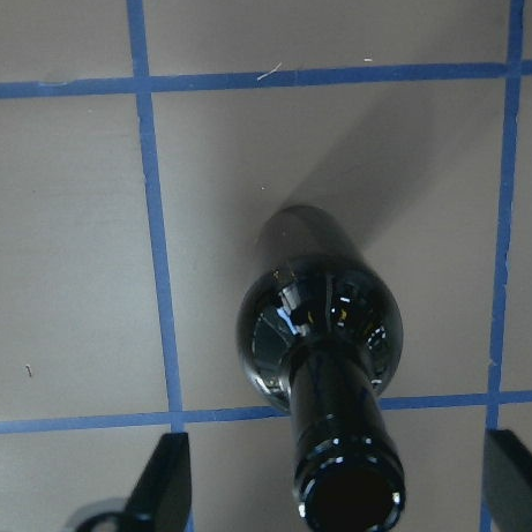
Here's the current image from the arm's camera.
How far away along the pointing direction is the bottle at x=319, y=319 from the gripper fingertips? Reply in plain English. Projected onto the approach axis, the distance from the fingertips to the bottle comes to 4.7 centimeters.
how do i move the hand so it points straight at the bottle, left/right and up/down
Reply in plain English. The end effector points straight at the bottle after shifting 0.2 centimeters to the left and 2.9 centimeters up.
